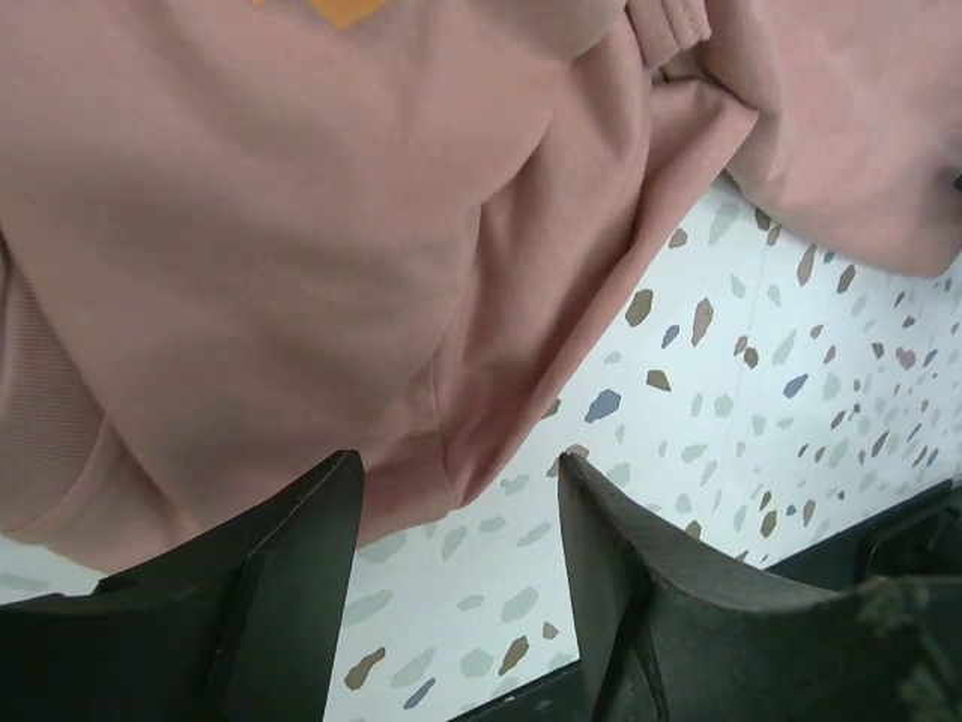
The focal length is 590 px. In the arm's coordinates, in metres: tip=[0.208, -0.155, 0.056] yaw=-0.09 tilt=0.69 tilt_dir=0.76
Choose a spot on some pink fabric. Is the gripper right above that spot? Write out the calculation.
Pink fabric: at (302, 239)
Where the gripper would land: (404, 410)
Error right in the picture ~ -0.031 m
Error up in the picture ~ 0.056 m
Picture right, in the arm's axes = (cos(yaw), sin(yaw)) = (cos(-0.09), sin(-0.09)) = (0.996, -0.090)
Picture up, in the arm's axes = (-sin(yaw), cos(yaw)) = (0.090, 0.996)
Move = error right * picture right + error up * picture up = -0.031 * (0.996, -0.090) + 0.056 * (0.090, 0.996) = (-0.026, 0.059) m
Target = tip + move = (0.208, -0.155) + (-0.026, 0.059) = (0.182, -0.096) m
Distance to move = sqrt((-0.026)**2 + 0.059**2) = 0.064 m
Lined up (within 0.02 m)? 0.064 >= 0.02, so no
